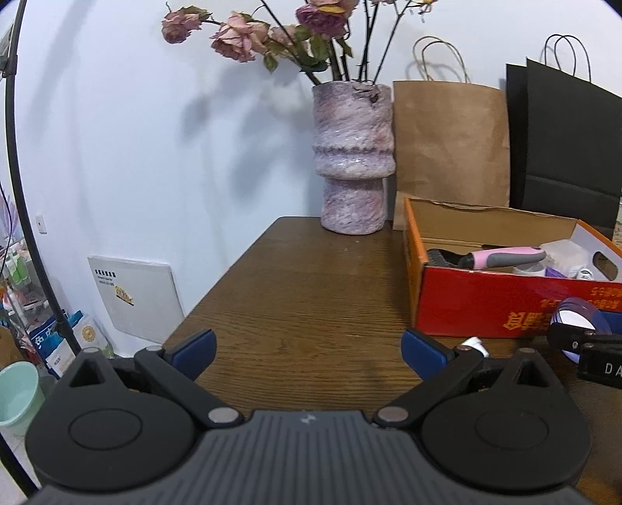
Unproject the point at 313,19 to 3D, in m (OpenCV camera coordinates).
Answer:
(0.005, -0.290, 0.262)

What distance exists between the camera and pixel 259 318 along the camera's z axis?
0.282 metres

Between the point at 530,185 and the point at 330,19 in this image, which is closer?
the point at 330,19

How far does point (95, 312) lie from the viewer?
3.234ft

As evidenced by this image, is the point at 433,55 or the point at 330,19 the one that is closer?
the point at 330,19

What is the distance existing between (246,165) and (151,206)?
1.018ft

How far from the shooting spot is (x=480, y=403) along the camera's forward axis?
5.7cm

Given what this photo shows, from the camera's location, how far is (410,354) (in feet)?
0.407

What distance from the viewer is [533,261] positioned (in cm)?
28.0

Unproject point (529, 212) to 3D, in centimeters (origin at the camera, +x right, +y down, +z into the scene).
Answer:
(35.1, -7.5, 36.2)

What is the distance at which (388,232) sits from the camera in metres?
0.477

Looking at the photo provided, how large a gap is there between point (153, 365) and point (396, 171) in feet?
1.598

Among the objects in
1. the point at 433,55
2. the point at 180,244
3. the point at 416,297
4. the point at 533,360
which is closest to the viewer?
the point at 533,360

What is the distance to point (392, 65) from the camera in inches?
16.95

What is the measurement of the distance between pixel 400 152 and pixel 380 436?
0.485 meters

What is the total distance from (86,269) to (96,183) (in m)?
0.389

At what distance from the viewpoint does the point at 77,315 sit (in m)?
0.994
